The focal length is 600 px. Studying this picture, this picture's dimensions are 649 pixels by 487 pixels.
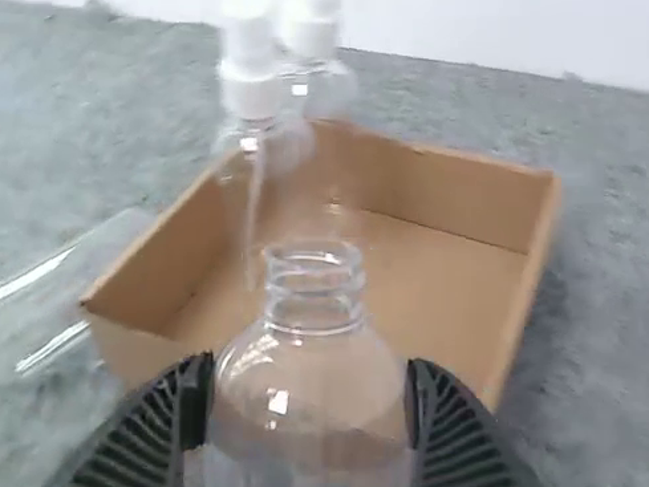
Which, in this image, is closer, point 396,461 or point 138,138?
point 396,461

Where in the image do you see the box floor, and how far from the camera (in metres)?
[439,283], 0.297 metres

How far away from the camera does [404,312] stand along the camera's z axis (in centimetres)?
28.5

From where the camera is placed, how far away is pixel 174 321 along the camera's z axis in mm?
283

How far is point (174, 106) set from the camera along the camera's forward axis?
43.0 cm

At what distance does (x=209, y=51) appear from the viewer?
0.49 m

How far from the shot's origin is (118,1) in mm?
545

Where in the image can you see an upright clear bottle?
(307, 362)

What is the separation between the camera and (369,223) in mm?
330

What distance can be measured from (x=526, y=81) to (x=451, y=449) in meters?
0.40

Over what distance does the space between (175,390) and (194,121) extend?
331mm

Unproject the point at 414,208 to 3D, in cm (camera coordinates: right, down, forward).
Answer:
(4.9, -1.9, 32.2)

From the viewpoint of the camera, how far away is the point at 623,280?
298 mm

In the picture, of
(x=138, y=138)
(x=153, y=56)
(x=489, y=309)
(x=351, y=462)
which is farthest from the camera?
(x=153, y=56)

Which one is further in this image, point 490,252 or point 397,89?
point 397,89

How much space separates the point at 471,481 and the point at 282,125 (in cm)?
16.3

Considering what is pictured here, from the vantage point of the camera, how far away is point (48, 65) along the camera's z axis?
483 mm

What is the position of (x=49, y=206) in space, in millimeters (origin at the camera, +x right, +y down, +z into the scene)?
(-162, -22, 352)

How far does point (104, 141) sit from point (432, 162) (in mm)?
227

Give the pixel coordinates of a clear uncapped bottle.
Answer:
(29, 309)
